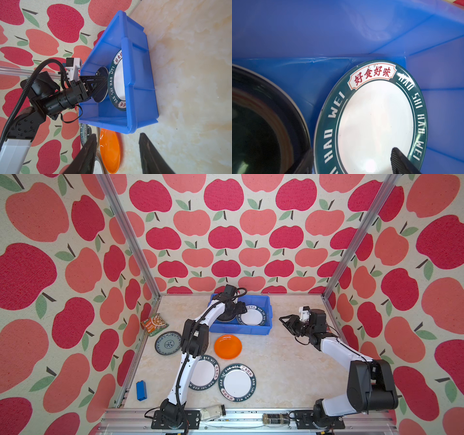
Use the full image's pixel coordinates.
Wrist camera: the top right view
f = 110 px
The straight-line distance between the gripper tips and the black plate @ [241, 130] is nine centimetres.
